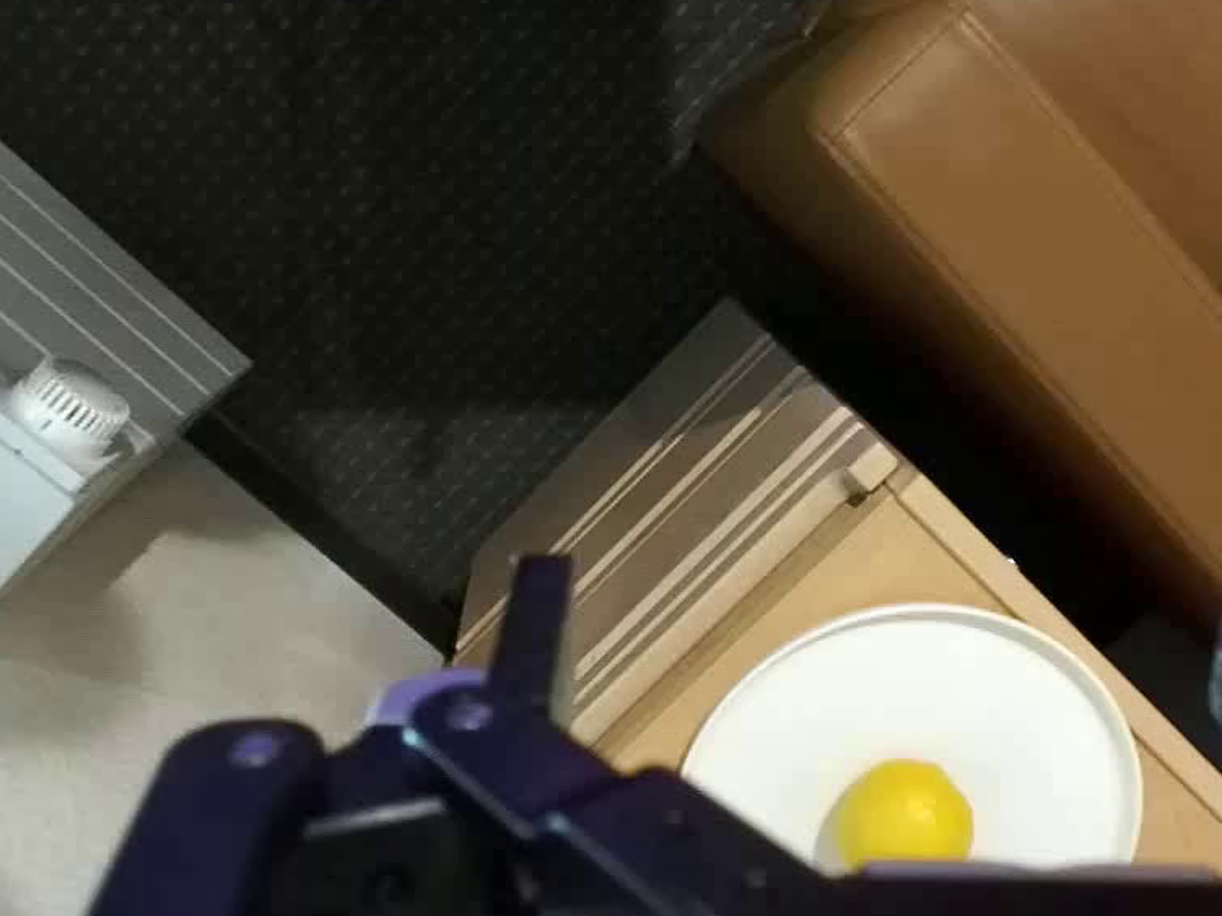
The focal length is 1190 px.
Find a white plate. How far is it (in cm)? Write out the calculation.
Pixel: (938, 684)
Opposite edges: (697, 736), (1130, 736)
Apparent size = 1130 - 697 = 433 px
Real size: about 24.6 cm
Depth = focal length * real size / apparent size = 1190 * 24.6 / 433 = 67.6 cm
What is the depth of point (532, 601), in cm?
14.2
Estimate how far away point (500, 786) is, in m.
0.104
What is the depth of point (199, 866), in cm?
9.2
